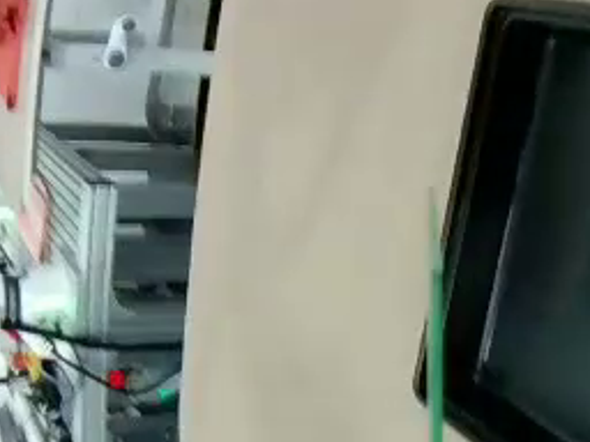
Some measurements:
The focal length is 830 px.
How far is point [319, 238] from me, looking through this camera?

52.4 cm.

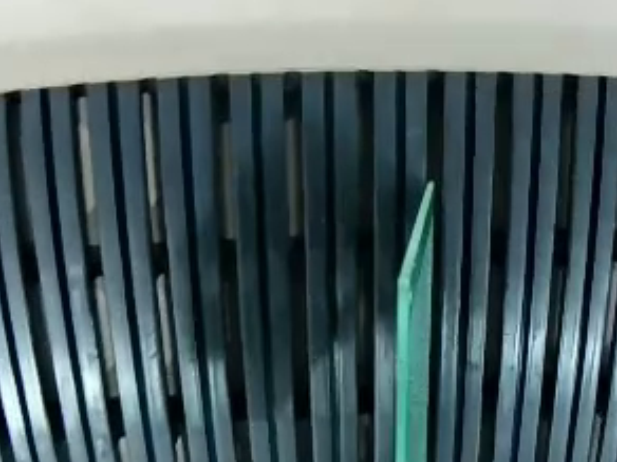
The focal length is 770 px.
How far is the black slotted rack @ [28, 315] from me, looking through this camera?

17.9 cm.

